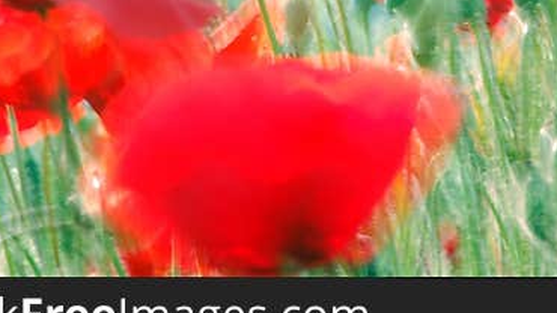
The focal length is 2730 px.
From this vantage point, how far off is the red flower in field at 271,164?
A. 0.857 metres
B. 0.535 metres
-> B
From this vantage point, how far off is point 238,212?
A. 0.543 metres
B. 0.320 metres
-> A
From this vantage point, how far off is point 155,62?
A. 0.943 metres
B. 2.395 metres
C. 1.503 metres
D. 0.592 metres
-> D
From this vantage point, how far off is point 539,51?
A. 1.133 metres
B. 0.717 metres
-> B
From this vantage point, how far off is point 291,227?
A. 0.378 metres
B. 0.551 metres
C. 0.803 metres
D. 1.172 metres
-> B
